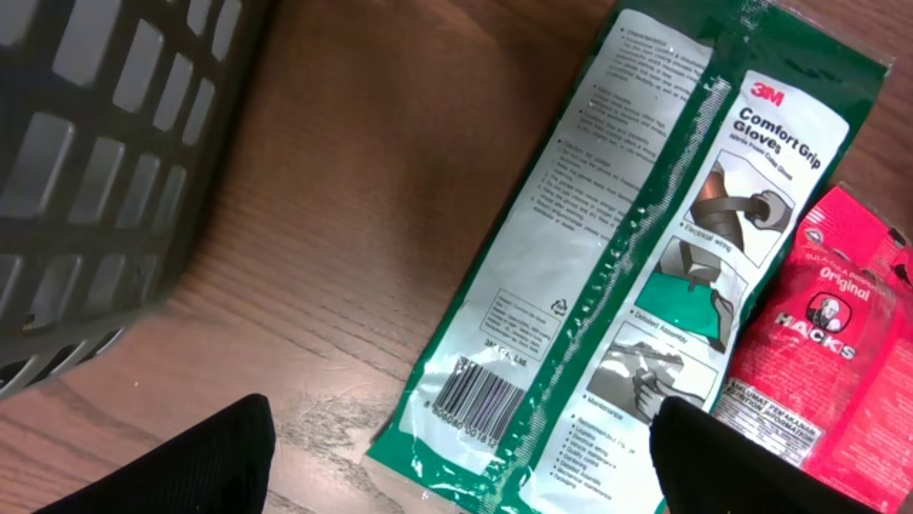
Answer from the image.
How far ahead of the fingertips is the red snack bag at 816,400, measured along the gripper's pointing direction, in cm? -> approximately 9.0 cm
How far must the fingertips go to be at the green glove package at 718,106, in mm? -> approximately 213 mm
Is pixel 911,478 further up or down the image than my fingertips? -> down
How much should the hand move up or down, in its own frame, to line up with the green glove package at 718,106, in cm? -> 4.0 cm up
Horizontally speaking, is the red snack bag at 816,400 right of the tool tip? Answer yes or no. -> yes
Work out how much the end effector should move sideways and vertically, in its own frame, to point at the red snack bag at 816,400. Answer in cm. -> 16.4 cm right / 7.9 cm down
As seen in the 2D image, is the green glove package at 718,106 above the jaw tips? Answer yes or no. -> yes
